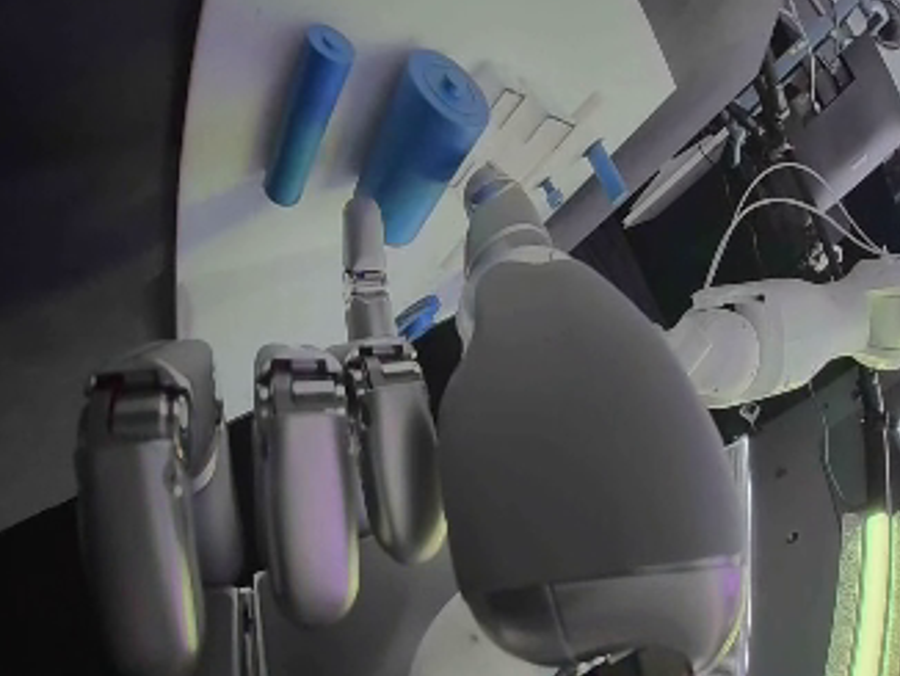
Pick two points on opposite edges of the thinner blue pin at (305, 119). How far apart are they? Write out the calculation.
Physical size ≈ 4.8 cm
Edges: (278, 202), (335, 31)
Size in pixels = √((335 - 278)² + (202 - 31)²) = 180 px
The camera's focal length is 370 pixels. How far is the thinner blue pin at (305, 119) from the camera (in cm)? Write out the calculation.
Depth = focal length × physical size / size in pixels = 370 × 4.8 / 180 = 9.9 cm
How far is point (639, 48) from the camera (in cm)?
19.6
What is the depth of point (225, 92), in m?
0.087
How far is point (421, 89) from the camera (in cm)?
10.7
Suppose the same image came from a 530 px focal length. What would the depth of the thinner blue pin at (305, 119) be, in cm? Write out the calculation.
Depth = focal length × physical size / size in pixels = 530 × 4.8 / 180 = 14.1 cm
